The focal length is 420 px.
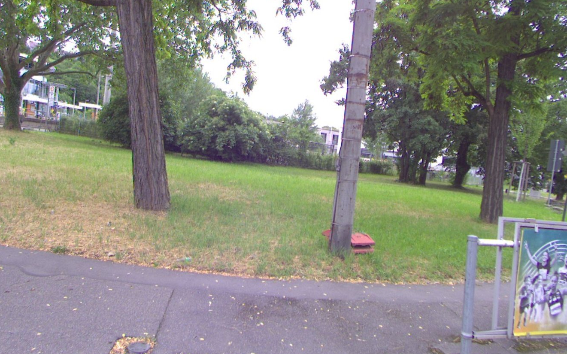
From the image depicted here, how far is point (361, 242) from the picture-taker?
5.95 metres

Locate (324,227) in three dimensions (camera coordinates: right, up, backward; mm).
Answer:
(733, -864, -7676)

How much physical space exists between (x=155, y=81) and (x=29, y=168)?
535 centimetres

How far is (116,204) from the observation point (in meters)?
7.24

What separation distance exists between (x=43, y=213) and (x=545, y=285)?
20.4ft

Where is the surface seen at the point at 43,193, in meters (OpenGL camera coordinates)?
(-4.19, -0.28, -7.19)

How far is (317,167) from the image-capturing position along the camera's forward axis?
3236 cm

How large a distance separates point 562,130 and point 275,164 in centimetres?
1789

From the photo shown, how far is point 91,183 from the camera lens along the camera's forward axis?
891 cm

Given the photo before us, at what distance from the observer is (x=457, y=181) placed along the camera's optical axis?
34.5 m

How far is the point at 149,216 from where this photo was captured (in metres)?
6.73

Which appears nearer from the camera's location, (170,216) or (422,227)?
(170,216)

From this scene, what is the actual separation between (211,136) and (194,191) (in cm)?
1378

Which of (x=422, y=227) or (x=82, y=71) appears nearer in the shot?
(x=422, y=227)

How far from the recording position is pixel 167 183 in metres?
7.12

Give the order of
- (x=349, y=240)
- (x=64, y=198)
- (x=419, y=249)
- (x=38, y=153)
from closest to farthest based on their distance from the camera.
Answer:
(x=349, y=240) < (x=419, y=249) < (x=64, y=198) < (x=38, y=153)

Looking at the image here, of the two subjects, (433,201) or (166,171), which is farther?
(433,201)

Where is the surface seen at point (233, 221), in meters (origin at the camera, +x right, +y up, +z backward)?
(-0.84, -0.72, -7.08)

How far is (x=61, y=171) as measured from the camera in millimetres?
10083

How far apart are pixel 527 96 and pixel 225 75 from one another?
7.81m

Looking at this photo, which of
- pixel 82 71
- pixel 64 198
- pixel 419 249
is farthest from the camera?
pixel 82 71

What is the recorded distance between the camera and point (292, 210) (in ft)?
29.6

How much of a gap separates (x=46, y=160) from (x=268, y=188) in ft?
22.0
